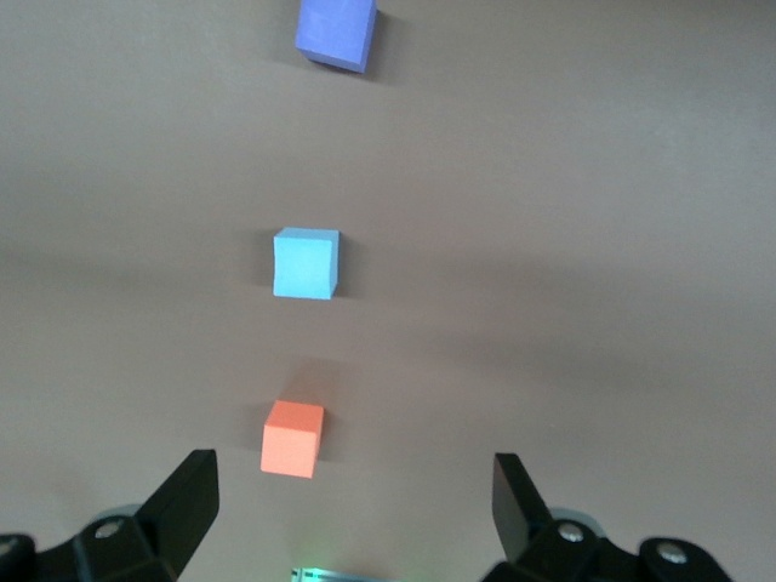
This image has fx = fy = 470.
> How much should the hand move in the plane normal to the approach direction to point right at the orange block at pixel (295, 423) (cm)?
9.9 left / 13.9 down
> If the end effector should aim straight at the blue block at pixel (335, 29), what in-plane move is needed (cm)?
3.6 left / 26.2 up
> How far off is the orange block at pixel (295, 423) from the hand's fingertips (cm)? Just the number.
41.3
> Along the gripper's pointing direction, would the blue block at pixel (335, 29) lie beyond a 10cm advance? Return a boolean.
true
